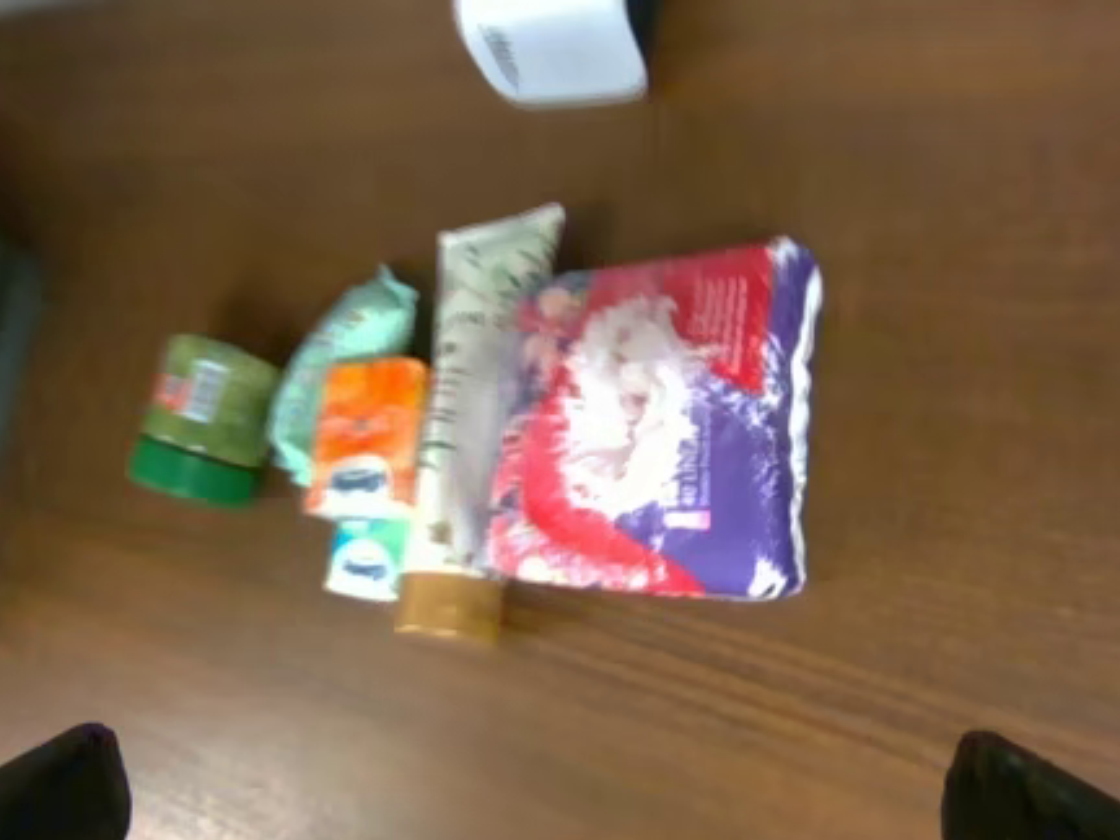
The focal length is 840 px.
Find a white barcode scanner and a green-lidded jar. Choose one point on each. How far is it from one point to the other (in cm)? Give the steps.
White barcode scanner: pixel (553, 47), depth ≈ 40.4 cm
Green-lidded jar: pixel (203, 444), depth ≈ 44.6 cm
Offset in the image plane ≈ 26.5 cm
Depth offset = 44.6 − 40.4 = 4.2 cm
Distance = √(offset in the image plane² + depth offset²) = √(26.5² + 4.2²) = 26.8 cm
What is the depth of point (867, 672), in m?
0.321
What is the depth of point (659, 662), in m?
0.361
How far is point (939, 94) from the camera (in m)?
0.351
